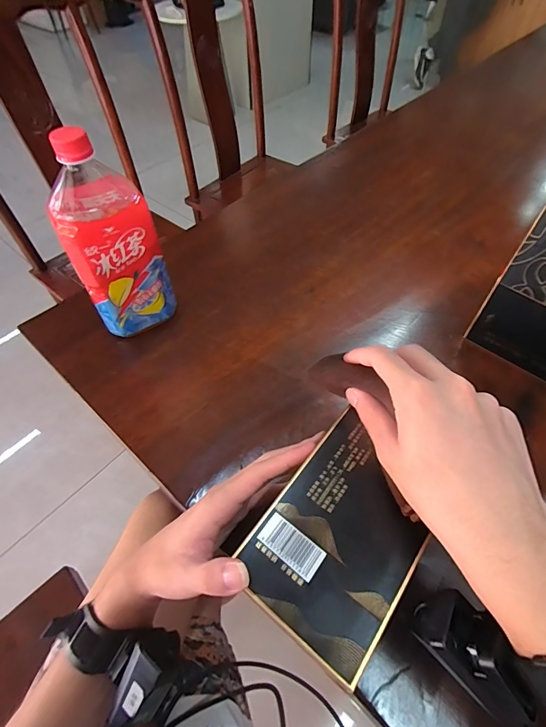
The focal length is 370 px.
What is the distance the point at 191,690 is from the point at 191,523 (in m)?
0.299

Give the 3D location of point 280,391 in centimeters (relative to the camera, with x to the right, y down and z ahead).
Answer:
(0.8, 3.2, 42.2)

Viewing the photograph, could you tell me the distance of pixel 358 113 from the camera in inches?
66.20

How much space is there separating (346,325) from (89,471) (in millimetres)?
1046

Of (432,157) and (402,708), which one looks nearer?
(402,708)

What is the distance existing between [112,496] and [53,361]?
2.776 ft

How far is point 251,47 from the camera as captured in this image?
129.0cm

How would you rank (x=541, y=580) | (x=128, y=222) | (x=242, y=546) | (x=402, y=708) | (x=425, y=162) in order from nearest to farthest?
1. (x=541, y=580)
2. (x=242, y=546)
3. (x=402, y=708)
4. (x=128, y=222)
5. (x=425, y=162)

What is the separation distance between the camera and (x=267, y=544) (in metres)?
0.241

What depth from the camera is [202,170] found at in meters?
2.569

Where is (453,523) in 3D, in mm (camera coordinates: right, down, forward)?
(93, 83, 194)

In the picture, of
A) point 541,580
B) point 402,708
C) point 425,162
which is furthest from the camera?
point 425,162

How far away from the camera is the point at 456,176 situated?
697mm

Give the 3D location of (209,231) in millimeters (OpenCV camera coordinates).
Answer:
(-107, -222, 622)

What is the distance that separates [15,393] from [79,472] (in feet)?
1.363

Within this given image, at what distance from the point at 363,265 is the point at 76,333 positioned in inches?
15.75

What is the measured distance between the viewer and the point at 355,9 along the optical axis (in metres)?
1.400

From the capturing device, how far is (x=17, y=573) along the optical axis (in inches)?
41.06

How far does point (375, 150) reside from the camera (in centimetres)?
76.0

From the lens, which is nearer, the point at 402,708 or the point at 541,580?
the point at 541,580

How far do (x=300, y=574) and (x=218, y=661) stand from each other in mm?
342

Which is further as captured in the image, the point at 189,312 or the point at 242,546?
the point at 189,312

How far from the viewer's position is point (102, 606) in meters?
0.290
